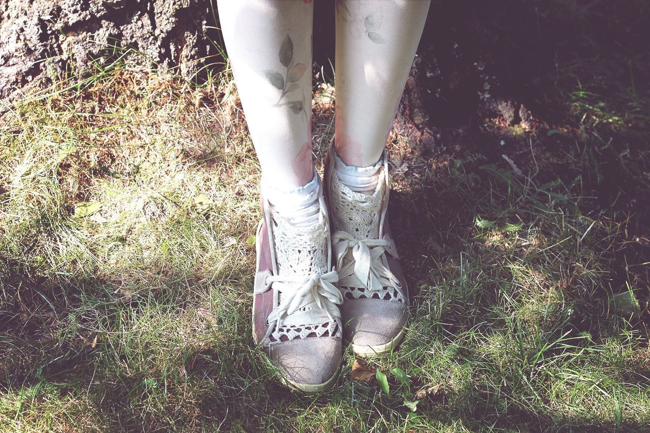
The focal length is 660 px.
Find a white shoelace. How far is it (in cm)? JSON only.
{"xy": [306, 299], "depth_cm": 82.6}
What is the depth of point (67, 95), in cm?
100.6
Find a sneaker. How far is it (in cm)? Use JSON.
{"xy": [366, 265], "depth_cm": 85.3}
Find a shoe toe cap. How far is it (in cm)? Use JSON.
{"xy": [307, 359], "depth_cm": 80.7}
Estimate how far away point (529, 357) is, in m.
0.850
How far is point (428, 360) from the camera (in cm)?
84.4
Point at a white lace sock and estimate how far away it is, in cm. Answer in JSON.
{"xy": [296, 203], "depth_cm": 78.8}
